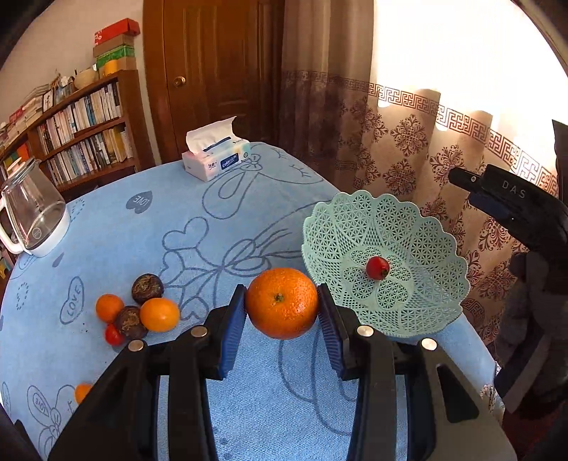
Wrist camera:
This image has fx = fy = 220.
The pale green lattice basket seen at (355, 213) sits 12.0in from the camera.
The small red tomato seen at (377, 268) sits 9.4in from the camera.
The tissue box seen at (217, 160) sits 16.0in from the camera.
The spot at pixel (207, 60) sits 35.4in from the camera.
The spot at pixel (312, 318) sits 4.1in from the camera.
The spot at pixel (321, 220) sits 10.8in from the camera.
